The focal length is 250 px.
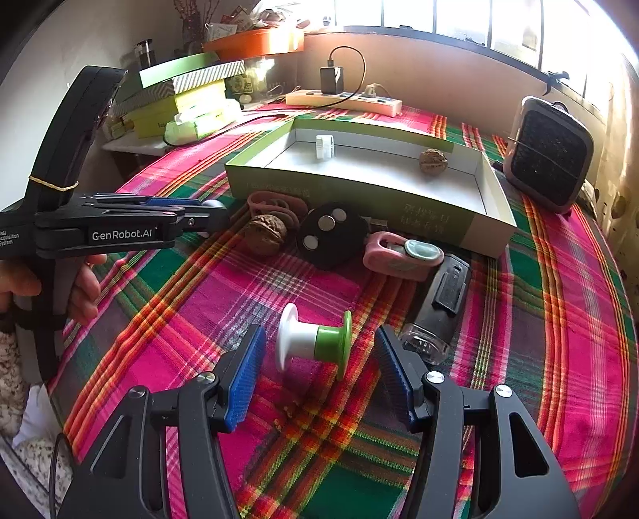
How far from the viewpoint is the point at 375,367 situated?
0.12m

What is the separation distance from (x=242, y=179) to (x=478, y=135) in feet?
1.53

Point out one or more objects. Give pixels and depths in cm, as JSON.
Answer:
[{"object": "spool", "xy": [316, 343], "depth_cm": 10.2}]

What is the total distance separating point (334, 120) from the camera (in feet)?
0.85

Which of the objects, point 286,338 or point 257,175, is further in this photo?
point 257,175

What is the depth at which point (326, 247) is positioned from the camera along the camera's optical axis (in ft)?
0.51

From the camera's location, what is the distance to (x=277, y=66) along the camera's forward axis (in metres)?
0.49

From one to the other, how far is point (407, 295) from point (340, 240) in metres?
0.06

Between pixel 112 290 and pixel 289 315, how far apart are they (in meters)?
0.17

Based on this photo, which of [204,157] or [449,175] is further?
[204,157]

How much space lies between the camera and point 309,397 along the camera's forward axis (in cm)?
10.8

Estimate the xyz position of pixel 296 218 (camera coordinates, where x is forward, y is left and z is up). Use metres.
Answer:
(0.173, 0.015, 0.035)

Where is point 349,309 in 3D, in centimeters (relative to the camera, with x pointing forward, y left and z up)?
(14.0, -1.8, -2.4)

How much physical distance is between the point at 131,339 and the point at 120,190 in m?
0.29

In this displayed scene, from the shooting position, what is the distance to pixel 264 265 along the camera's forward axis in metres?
0.16

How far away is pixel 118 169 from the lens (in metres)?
0.73

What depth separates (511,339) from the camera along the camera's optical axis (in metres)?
0.12

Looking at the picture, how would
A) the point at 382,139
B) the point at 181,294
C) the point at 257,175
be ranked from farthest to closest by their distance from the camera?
the point at 382,139, the point at 257,175, the point at 181,294
